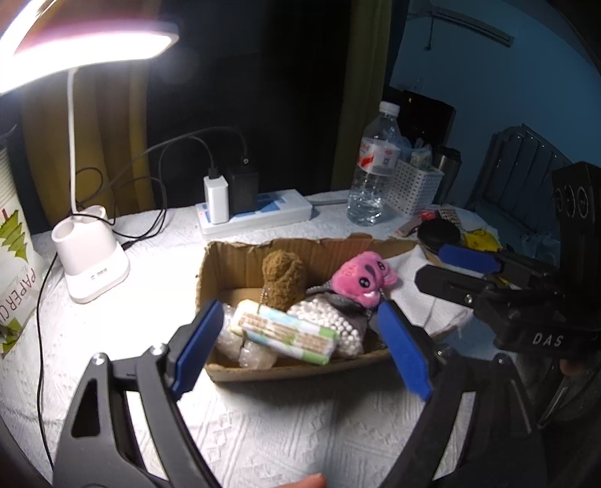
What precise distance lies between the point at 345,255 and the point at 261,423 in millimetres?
197

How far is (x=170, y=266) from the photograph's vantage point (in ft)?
0.88

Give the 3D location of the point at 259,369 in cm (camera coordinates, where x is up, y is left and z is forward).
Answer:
(-8.2, 2.5, 13.1)

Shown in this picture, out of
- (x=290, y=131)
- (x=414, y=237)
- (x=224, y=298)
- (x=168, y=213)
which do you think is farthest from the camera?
(x=290, y=131)

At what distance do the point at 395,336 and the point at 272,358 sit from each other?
10.7 centimetres

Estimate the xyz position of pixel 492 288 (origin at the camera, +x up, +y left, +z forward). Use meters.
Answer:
(-0.025, -0.107, 0.092)

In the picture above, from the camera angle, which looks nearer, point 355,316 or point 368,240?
point 355,316

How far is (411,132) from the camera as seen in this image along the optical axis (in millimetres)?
1493

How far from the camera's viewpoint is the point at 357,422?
0.510 feet

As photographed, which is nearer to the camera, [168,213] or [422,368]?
[422,368]

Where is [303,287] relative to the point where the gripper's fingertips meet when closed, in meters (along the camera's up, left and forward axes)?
(-0.011, -0.004, 0.101)

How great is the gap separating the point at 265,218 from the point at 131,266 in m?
0.21

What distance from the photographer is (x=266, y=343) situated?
12.8cm

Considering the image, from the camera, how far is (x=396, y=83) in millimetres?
1538

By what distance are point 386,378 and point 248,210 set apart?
29.1 centimetres

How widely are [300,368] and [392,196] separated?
1.466ft

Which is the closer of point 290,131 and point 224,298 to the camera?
point 224,298

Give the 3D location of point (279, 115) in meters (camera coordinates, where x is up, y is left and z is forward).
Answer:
(0.479, 0.073, 0.771)

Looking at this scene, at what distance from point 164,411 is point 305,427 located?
158mm

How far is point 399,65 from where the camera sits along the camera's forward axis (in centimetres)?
145.1

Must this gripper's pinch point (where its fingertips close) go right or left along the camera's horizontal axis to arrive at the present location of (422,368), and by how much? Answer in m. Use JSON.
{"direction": "right", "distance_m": 0.045}

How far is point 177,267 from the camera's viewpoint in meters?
0.27

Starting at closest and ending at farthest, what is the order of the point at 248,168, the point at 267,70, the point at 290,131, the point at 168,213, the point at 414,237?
the point at 248,168, the point at 168,213, the point at 414,237, the point at 267,70, the point at 290,131

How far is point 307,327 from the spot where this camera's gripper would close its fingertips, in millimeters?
17

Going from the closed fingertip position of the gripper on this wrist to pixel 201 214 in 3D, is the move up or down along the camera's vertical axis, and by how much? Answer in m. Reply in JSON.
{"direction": "up", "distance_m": 0.078}

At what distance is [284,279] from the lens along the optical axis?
0.687ft

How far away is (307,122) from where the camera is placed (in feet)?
2.81
